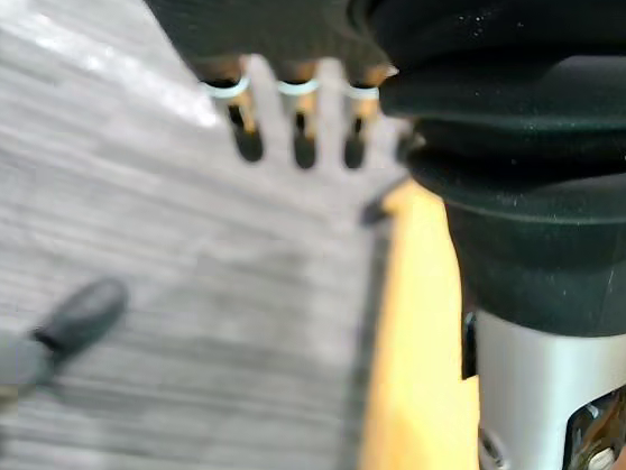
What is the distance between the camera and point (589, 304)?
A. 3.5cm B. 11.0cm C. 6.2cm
C. 6.2cm

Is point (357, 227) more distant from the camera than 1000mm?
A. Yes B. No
B. No

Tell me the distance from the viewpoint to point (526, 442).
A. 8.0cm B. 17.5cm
A. 8.0cm

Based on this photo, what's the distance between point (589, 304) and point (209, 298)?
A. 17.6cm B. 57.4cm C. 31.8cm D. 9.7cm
B. 57.4cm

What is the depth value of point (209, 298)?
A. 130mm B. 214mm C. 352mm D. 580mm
D. 580mm

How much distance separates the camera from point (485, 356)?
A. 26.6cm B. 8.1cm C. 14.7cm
B. 8.1cm

